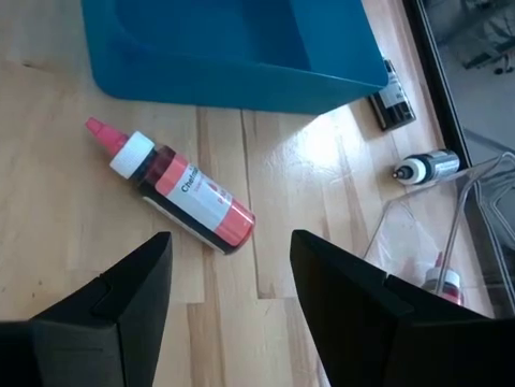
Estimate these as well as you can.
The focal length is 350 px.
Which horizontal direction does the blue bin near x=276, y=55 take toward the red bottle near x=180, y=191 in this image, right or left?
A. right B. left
B.
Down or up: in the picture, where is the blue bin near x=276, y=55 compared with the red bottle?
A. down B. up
B.
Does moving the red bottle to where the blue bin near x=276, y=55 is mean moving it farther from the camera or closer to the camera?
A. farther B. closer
A.
